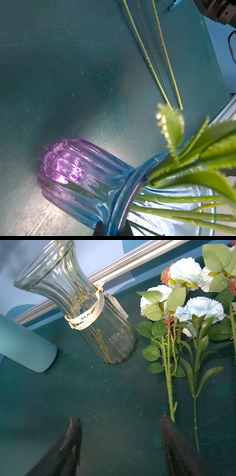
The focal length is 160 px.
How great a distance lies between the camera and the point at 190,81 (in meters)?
0.479

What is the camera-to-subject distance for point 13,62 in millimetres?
247

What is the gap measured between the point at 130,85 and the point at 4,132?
0.252 meters

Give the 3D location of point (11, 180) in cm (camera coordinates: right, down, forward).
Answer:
(-16.1, 8.9, 23.3)

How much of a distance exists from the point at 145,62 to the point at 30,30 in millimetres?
243

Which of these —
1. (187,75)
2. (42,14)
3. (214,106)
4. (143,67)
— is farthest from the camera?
(214,106)

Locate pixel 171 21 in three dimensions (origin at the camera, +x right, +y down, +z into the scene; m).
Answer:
(0.142, -0.237, 0.451)

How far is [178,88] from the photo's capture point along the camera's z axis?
1.478 ft

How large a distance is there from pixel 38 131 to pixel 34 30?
15.5 cm

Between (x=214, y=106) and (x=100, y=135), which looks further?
(x=214, y=106)

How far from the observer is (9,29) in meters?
0.248

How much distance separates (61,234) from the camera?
0.265 meters

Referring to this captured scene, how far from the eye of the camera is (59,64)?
0.933 feet

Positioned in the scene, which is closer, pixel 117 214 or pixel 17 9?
pixel 117 214

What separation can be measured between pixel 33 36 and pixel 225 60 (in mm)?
571

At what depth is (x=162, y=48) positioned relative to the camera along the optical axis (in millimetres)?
426

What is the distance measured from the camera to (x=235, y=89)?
58.5 centimetres

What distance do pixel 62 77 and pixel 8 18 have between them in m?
0.108

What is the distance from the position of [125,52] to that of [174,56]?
162mm

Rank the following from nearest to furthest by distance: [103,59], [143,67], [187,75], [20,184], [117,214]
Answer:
[117,214] → [20,184] → [103,59] → [143,67] → [187,75]

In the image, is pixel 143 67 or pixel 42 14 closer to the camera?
pixel 42 14

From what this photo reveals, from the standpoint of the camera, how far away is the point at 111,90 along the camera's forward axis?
337 millimetres

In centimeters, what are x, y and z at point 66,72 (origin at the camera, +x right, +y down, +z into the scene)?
(-9.2, -7.5, 29.0)
